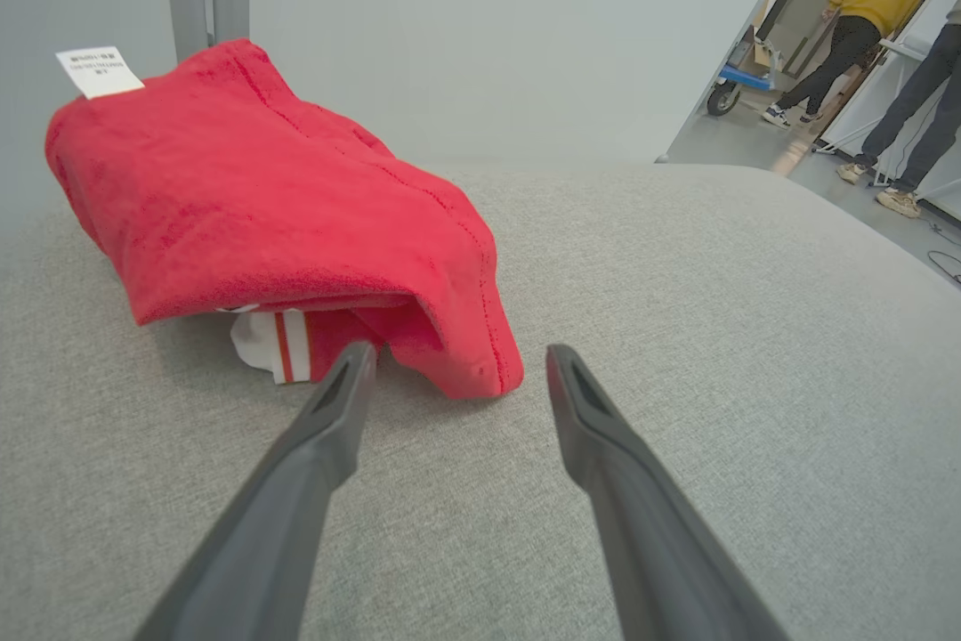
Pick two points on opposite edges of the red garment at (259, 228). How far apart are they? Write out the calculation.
Real size ≈ 21.9 cm
Edge pixels: (76, 99), (495, 395)
Size in pixels = sqrt((495 - 76)^2 + (395 - 99)^2) = 513 px
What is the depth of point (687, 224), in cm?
40.4
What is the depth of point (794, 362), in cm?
28.6
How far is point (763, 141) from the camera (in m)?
2.643
